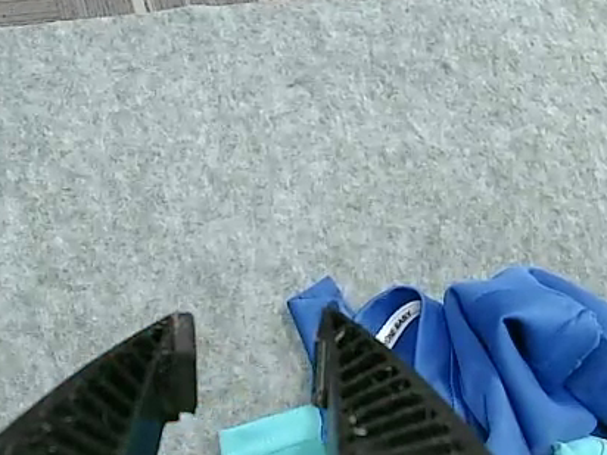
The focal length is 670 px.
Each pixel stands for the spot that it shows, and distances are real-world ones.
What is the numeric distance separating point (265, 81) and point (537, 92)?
0.15 m

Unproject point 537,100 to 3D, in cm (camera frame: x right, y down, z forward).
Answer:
(12.2, -6.7, 37.2)

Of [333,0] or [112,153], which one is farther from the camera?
[333,0]

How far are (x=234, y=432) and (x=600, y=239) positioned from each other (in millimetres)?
209

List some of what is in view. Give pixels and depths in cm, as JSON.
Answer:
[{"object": "blue shirt", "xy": [519, 349], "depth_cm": 27.2}]

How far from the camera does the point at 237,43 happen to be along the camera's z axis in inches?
12.90

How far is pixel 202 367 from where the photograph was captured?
0.927 feet

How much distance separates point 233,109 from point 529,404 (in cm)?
17.7

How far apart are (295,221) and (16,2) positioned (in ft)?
2.77

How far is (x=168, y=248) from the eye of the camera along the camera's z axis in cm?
29.1

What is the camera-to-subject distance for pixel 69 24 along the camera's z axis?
0.997ft

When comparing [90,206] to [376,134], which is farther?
[376,134]

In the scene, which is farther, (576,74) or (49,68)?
(576,74)

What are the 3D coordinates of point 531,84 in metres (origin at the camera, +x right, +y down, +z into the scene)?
(0.119, -0.076, 0.374)

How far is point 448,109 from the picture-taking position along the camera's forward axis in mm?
355

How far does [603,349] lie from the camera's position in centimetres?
27.7

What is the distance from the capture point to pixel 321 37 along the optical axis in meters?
0.34

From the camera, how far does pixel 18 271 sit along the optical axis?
27.0 centimetres
